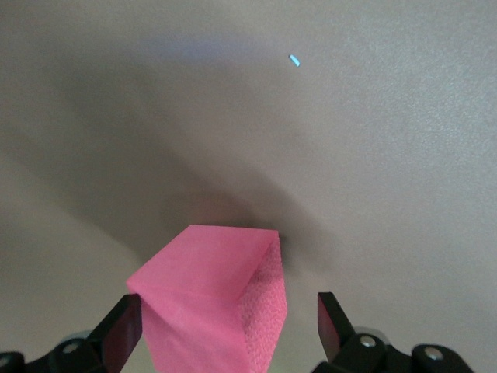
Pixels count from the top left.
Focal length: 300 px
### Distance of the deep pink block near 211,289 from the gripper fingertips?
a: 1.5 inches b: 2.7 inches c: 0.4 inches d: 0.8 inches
a

